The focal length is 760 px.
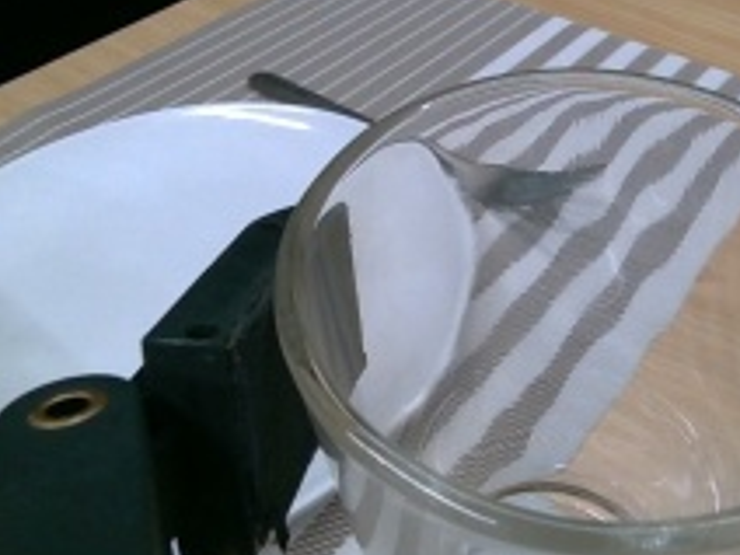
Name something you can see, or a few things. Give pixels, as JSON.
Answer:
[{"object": "glass", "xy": [595, 389]}]

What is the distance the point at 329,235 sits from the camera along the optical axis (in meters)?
0.085

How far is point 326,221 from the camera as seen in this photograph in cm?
8.4

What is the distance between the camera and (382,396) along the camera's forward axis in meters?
0.110

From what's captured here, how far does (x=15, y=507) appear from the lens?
6.2 centimetres

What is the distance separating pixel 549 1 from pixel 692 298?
343mm

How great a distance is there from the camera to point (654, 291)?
11.0 centimetres

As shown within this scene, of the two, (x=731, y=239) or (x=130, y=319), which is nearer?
(x=731, y=239)

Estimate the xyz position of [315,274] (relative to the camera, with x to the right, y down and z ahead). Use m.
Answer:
(-0.005, 0.000, 0.081)

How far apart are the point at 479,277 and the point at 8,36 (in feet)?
3.790

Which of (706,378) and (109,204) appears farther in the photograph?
(109,204)

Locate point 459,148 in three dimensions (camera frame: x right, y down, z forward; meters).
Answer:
(0.011, -0.016, 0.095)

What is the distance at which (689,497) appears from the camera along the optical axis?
126 mm

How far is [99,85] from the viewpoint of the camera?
394 millimetres

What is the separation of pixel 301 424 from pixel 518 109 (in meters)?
0.046

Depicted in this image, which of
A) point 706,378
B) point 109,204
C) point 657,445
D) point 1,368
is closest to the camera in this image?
point 706,378

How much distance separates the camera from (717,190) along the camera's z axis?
0.090 meters
